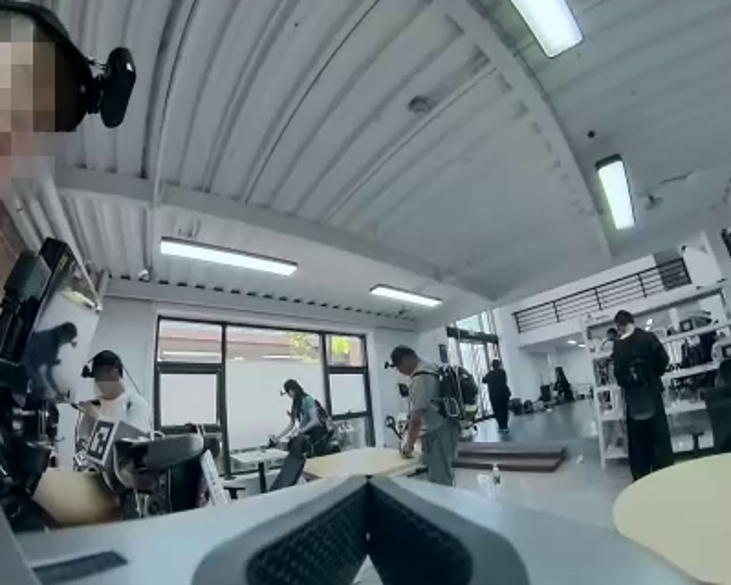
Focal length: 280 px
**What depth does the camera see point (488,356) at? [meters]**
It's roughly 5.780 m from the lens.

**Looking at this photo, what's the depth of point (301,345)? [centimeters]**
Around 448.1 cm.

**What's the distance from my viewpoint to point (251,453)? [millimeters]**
Somewhere near 2918 mm.

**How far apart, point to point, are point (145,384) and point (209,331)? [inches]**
I'd say 45.8 in.

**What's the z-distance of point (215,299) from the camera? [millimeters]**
Looks like 3572 mm.

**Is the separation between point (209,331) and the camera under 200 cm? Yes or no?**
no

